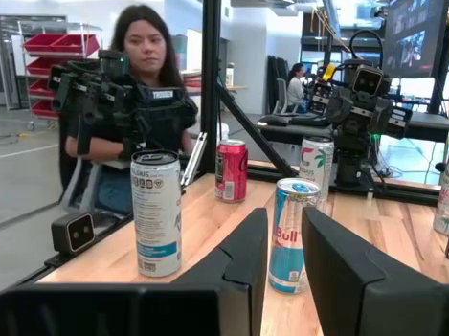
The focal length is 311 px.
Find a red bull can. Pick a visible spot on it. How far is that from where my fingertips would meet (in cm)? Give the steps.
Where the fingertips would meet: pixel (288, 219), depth ≈ 10.9 cm
Red bull can: pixel (284, 214), depth ≈ 34.9 cm
Ahead = object depth - fingertip depth = 34.9 - 10.9 = 24.0 cm
Right of the fingertips ≈ 2.0 cm
Down from the fingertips ≈ 3.5 cm
Distance = sqrt(ahead^2 + right^2 + down^2) = sqrt(24.0^2 + 2.0^2 + 3.5^2) = 24.3 cm
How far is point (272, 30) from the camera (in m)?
4.755
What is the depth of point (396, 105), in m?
0.561
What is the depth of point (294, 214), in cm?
34.7
